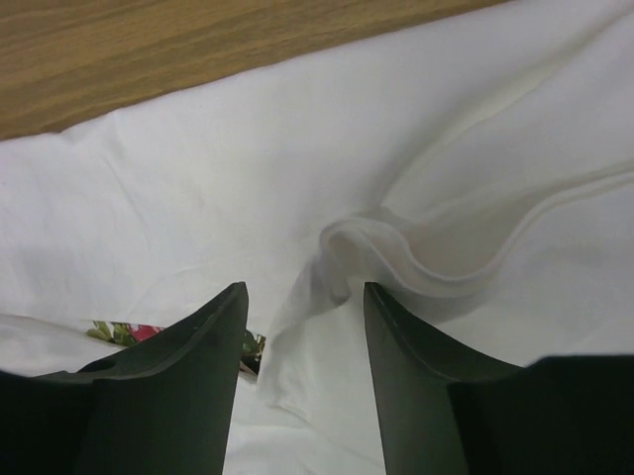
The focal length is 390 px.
Is the gap between the camera and the spot at pixel x=527, y=251 smaller than 31 centimetres? Write 1 for yes and 0 for no. -> 1
Which of the spot at pixel x=274, y=140 or the spot at pixel x=464, y=54 is the shorter distance from the camera? -> The spot at pixel x=464, y=54.
The spot at pixel x=591, y=232 or the spot at pixel x=448, y=364: which one is farther away from the camera? -> The spot at pixel x=591, y=232.
